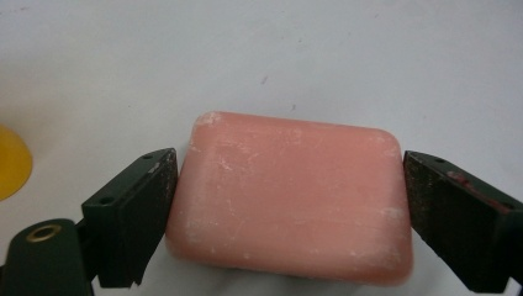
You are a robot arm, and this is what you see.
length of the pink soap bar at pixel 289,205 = 70mm
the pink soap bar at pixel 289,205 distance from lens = 77mm
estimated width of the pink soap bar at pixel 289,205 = 47mm
